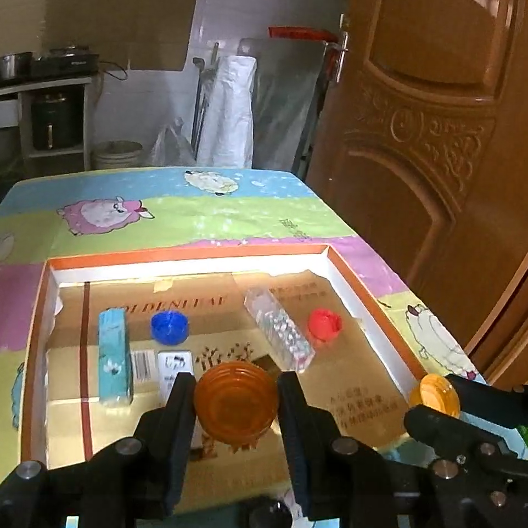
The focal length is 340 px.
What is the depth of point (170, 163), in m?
1.240
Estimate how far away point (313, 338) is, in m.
0.292
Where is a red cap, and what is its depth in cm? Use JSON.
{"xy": [325, 323], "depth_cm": 29.4}
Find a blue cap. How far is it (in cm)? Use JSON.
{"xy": [170, 328], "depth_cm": 25.7}
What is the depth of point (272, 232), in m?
0.436
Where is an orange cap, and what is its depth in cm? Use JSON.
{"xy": [234, 397], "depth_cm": 11.5}
